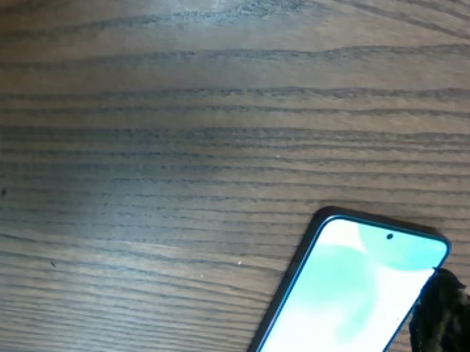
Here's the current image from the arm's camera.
With the gripper as reference, the phone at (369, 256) sits to the right.
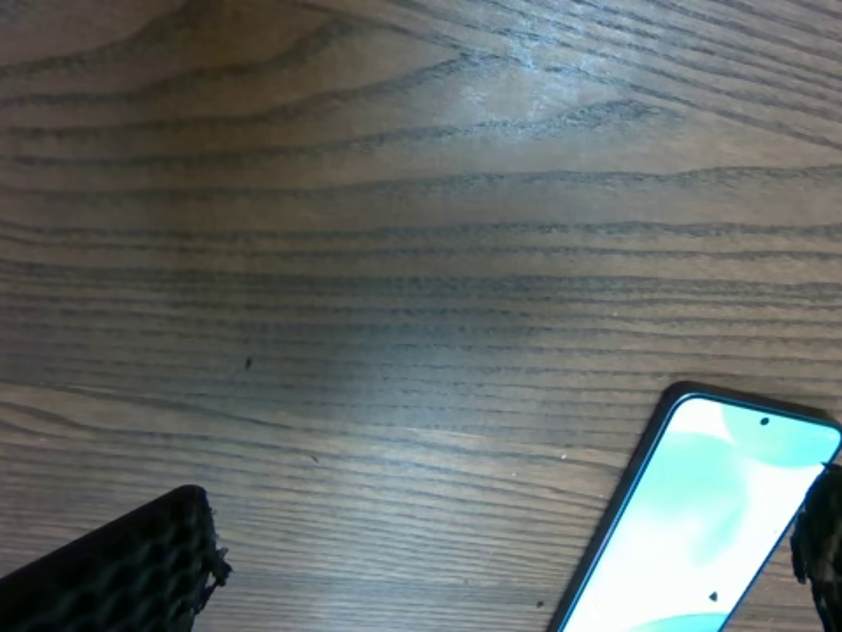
With the gripper as reference, the phone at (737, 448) sits to the right.
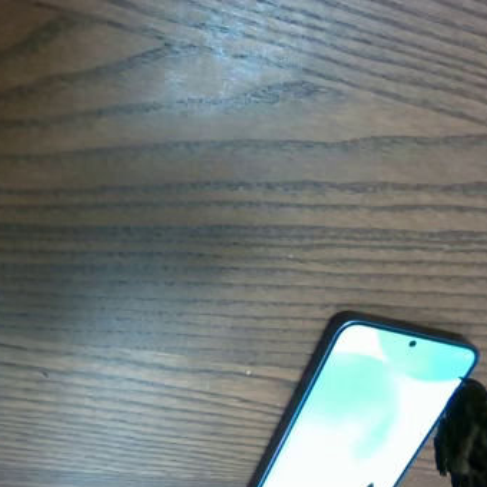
With the gripper as reference, the phone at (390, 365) sits to the right.
